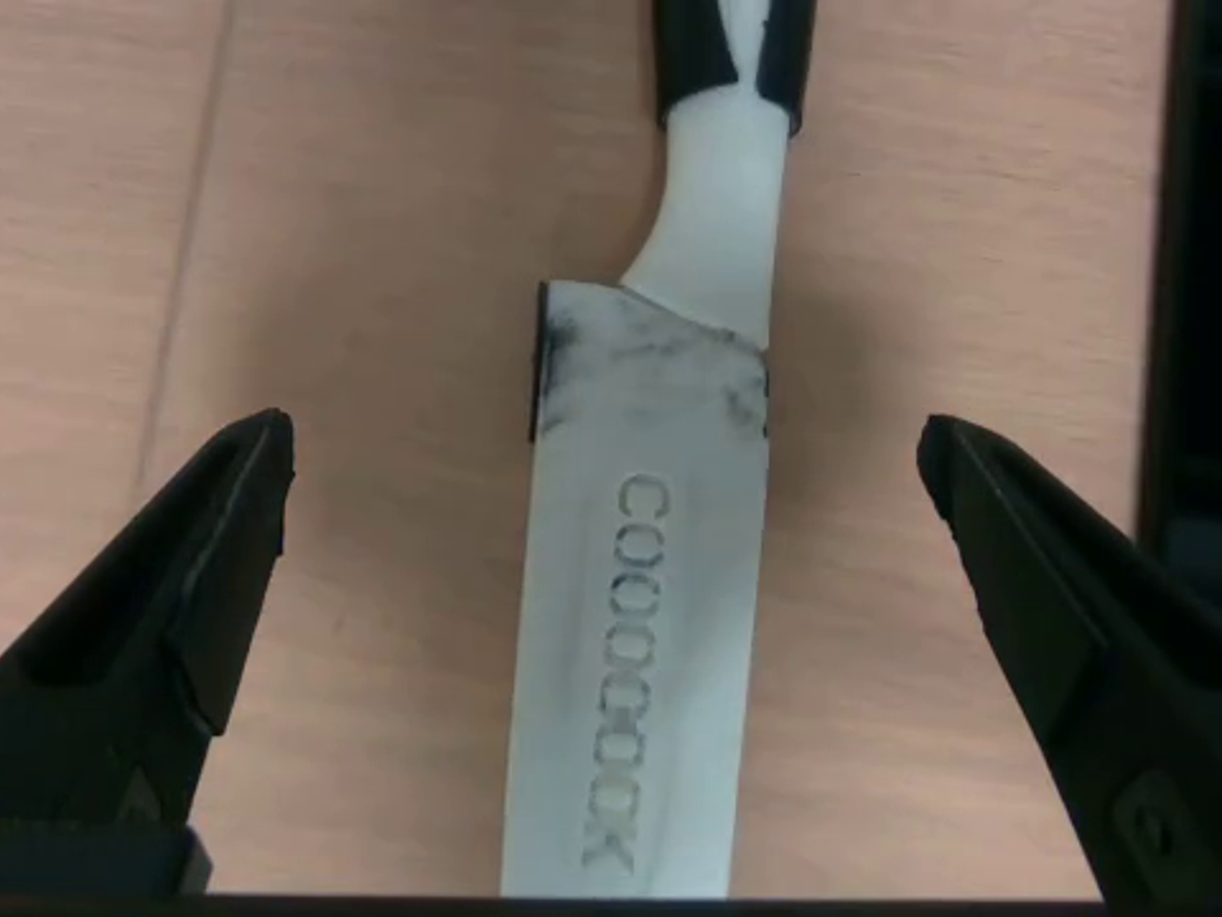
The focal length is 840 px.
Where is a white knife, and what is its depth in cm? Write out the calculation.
Location: (653, 378)
Edge pixels: (535, 435), (768, 458)
Apparent span = sqrt((768 - 535)^2 + (458 - 435)^2) = 234 px
Real span: about 4.3 cm
Distance from the camera = focal length * real span / apparent span = 840 * 4.3 / 234 = 15.4 cm
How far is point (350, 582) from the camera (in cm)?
16.8
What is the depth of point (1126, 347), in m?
0.179
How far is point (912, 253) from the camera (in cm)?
17.9
